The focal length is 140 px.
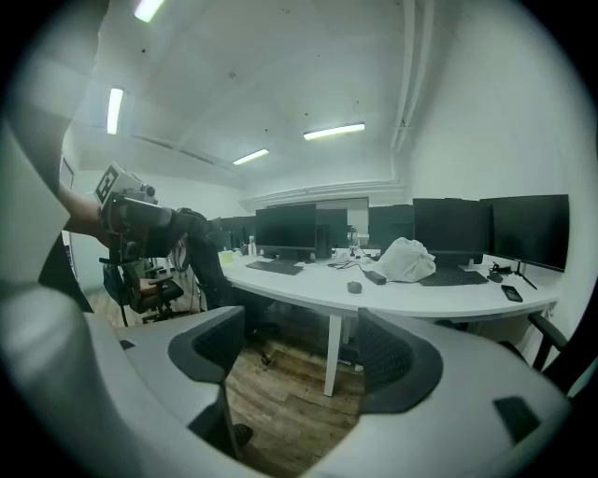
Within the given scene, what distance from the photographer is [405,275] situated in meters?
0.562

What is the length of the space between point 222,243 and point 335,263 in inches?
55.40

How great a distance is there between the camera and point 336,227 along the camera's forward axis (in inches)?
48.41

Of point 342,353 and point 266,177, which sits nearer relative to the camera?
point 342,353

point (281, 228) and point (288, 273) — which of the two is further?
point (281, 228)

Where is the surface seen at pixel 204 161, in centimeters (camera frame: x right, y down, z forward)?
(-294.9, -241.5, 353.4)

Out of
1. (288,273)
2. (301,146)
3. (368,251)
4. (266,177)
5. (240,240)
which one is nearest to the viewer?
(288,273)

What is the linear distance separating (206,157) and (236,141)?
1.233 meters

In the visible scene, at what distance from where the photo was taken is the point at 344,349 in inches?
36.90

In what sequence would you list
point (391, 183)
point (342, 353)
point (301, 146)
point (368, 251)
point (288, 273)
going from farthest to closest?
point (301, 146), point (391, 183), point (368, 251), point (342, 353), point (288, 273)

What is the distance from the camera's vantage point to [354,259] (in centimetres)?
100.2

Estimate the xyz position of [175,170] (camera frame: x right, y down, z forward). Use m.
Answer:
(-3.327, -1.865, 2.806)

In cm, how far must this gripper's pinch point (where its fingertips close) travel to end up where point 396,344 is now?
7.8

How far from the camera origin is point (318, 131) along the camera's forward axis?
2.342 meters

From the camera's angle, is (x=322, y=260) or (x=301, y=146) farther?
(x=301, y=146)

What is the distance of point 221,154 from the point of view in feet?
12.284

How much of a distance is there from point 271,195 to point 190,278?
3.253 m

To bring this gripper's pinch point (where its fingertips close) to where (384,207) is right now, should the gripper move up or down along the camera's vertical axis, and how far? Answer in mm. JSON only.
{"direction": "up", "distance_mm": 318}

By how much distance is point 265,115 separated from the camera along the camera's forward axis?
97.16 inches

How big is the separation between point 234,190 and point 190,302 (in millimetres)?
3956

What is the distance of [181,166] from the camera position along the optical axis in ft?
9.676

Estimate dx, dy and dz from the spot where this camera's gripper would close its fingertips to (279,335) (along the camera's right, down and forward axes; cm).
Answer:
(-18.3, 86.5, 108.7)

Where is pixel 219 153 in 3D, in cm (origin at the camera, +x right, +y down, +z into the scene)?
(-252.6, -271.6, 365.9)

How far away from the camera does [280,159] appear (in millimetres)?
4160

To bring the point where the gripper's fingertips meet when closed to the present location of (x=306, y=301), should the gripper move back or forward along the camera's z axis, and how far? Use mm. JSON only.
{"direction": "forward", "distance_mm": 441}

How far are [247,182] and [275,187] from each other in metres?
1.373

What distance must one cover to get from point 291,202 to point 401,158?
3.323 meters
